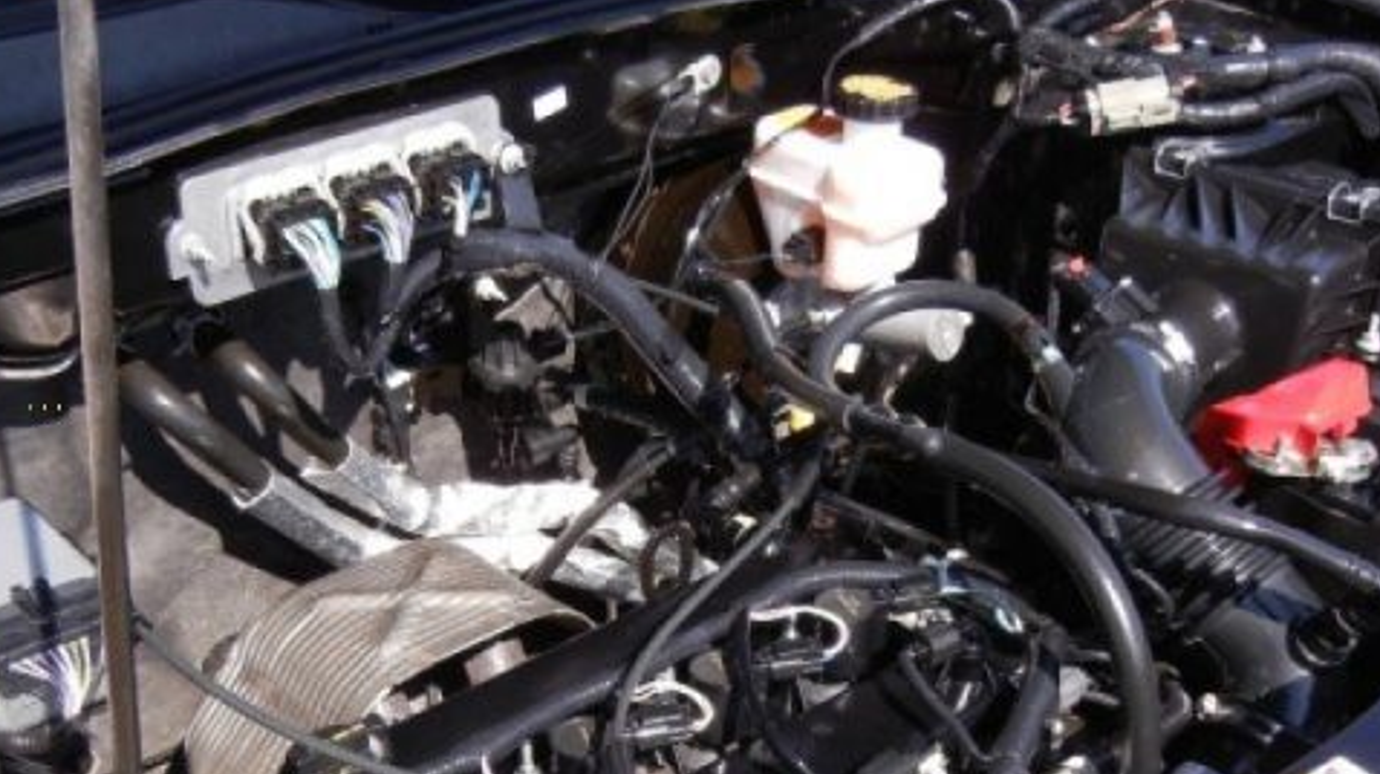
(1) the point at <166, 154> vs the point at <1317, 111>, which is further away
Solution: point at <1317, 111>
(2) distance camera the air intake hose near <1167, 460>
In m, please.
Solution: 1.57
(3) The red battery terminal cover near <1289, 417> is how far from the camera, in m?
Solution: 1.60
